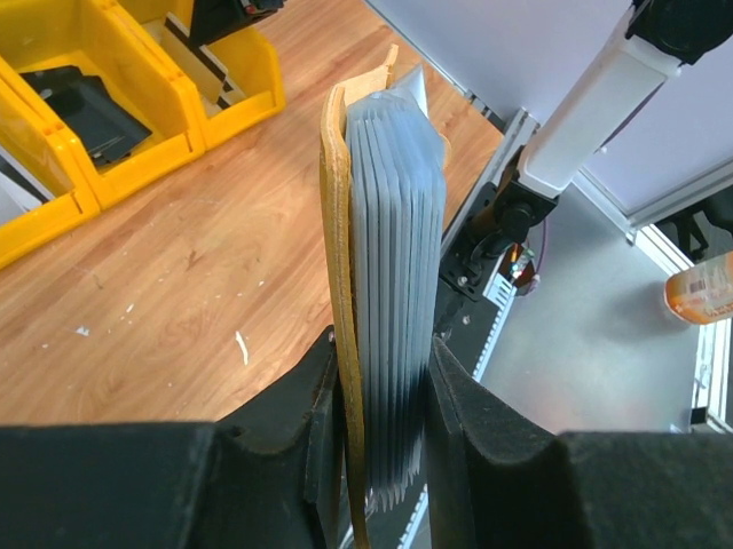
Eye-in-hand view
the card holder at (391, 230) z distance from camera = 0.089 metres
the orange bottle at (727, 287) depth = 0.748 metres
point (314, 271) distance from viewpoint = 0.554 metres
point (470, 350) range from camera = 0.607 metres
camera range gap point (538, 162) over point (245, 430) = 0.445 metres
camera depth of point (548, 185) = 0.536 metres
